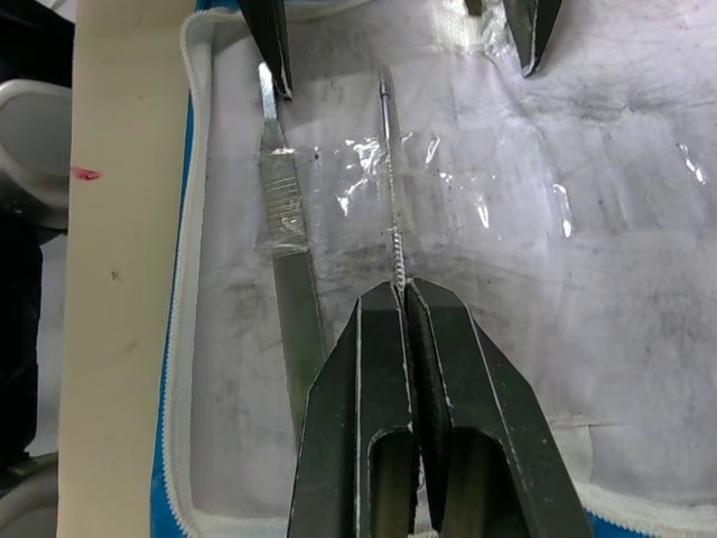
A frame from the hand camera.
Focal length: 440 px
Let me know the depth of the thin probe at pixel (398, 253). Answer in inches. 5
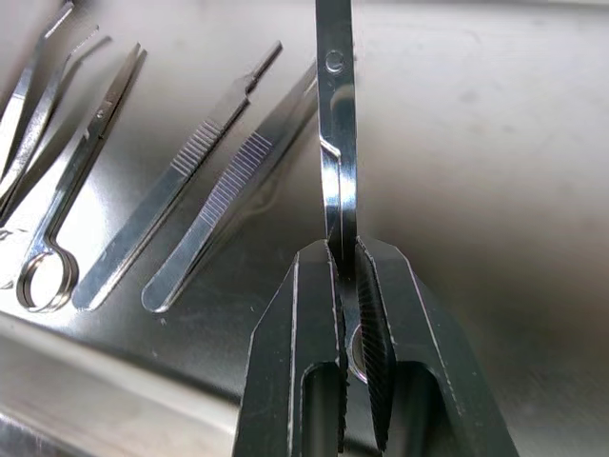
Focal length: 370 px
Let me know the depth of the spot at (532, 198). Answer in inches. 5
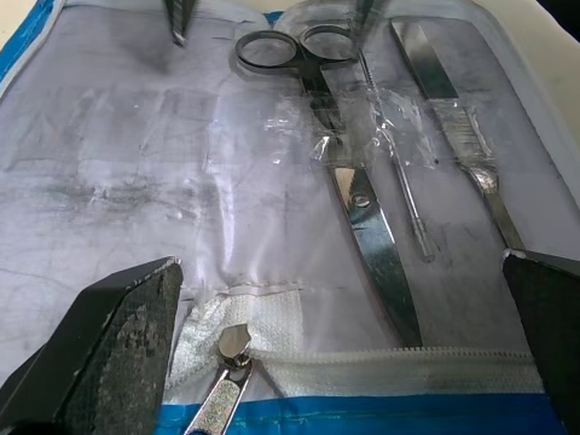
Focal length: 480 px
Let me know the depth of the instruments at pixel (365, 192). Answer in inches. 5
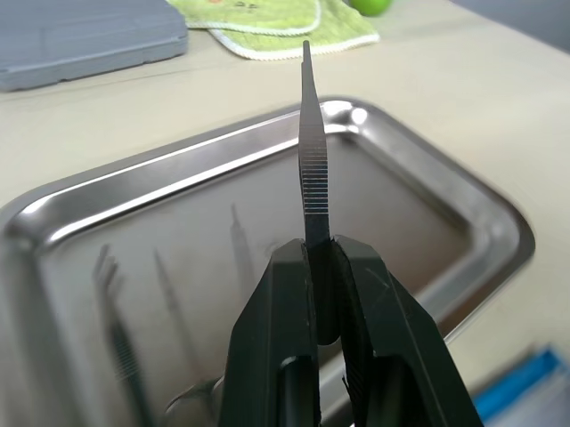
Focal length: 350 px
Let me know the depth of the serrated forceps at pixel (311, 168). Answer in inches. 4
